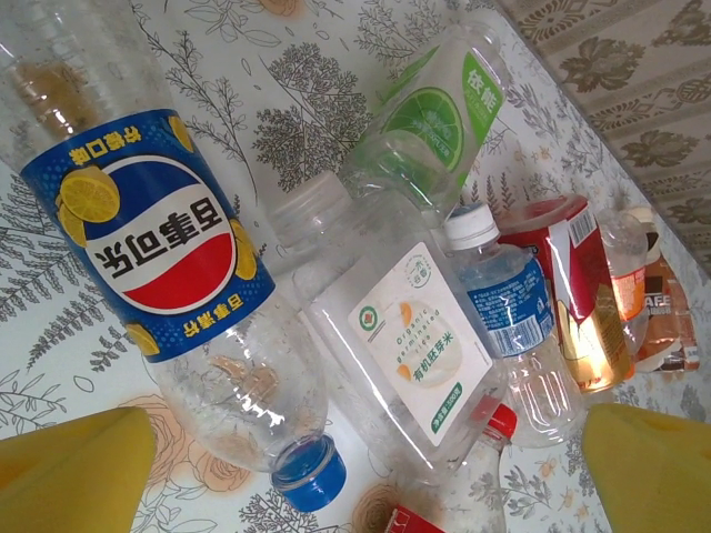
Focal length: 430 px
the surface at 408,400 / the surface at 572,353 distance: 16.3 cm
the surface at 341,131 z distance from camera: 25.9 cm
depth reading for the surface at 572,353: 30.8 cm
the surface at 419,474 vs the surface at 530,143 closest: the surface at 419,474
